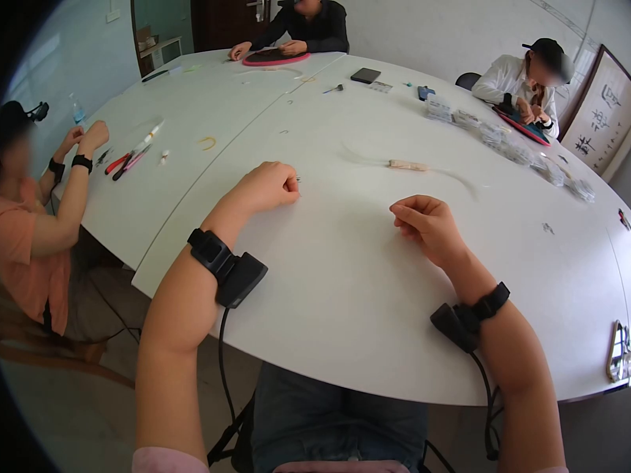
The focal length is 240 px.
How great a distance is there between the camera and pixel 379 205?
37.4 cm

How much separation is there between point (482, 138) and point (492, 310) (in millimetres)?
571

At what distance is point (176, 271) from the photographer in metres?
0.249

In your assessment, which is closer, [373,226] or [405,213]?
[405,213]

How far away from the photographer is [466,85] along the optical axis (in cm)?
107.8

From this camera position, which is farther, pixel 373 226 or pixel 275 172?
pixel 373 226

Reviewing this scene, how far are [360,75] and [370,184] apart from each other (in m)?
0.592

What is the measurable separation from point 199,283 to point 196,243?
45mm

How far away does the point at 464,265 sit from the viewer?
10.14 inches

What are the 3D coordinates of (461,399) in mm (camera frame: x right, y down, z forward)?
(192, 229, 232)

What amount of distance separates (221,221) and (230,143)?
278 millimetres

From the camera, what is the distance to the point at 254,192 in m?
0.295

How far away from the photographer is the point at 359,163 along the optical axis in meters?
0.431

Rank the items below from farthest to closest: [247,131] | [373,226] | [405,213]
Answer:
[247,131], [373,226], [405,213]

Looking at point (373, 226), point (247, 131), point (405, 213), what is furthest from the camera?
point (247, 131)

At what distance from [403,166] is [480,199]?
0.568 feet

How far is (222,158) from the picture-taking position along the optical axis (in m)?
0.442

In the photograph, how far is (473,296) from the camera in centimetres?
24.7

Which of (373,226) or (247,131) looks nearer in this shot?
(373,226)

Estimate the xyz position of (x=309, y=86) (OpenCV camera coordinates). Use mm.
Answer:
(-33, -468, 657)

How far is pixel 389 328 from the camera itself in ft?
0.922

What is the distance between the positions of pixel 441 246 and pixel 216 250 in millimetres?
272

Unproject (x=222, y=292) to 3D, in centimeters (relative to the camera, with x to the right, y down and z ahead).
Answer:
(-11.2, 6.5, 26.8)
